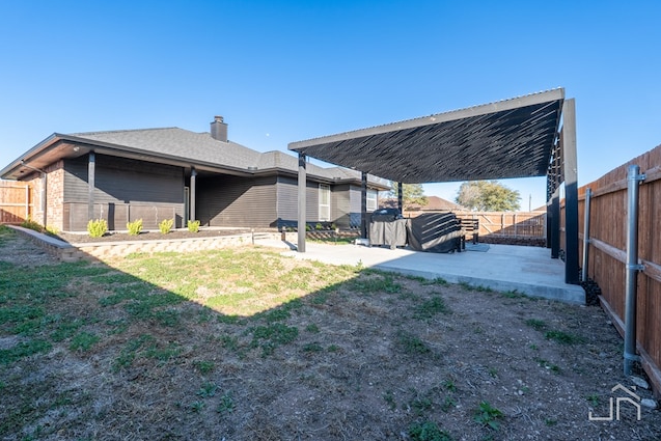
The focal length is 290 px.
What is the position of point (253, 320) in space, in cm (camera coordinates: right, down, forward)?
(-84, 109, 311)

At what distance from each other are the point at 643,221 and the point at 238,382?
3151 millimetres

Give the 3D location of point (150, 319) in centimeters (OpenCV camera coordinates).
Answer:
(-194, 107, 309)

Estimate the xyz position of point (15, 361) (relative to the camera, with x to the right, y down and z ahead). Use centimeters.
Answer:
(-244, 109, 221)

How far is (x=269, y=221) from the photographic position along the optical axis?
12.4 metres

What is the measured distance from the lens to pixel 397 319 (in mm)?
3205

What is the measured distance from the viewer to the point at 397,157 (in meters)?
7.76

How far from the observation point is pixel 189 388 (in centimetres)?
191

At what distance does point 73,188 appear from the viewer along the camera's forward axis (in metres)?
9.27

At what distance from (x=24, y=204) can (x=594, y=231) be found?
20.2 metres

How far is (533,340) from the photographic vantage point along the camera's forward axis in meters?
2.66

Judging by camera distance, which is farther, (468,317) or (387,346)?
(468,317)

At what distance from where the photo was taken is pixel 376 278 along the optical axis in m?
4.97

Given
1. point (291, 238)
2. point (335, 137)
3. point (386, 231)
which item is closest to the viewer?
point (335, 137)

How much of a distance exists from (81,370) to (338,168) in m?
16.0

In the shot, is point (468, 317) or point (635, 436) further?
point (468, 317)

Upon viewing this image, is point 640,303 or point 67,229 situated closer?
point 640,303

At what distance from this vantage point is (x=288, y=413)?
1.70 m

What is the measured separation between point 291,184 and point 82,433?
11773 mm

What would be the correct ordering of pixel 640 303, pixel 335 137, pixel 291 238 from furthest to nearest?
pixel 291 238, pixel 335 137, pixel 640 303

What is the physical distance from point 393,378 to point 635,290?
188 cm

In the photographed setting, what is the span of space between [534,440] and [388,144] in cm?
579

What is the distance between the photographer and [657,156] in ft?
6.17
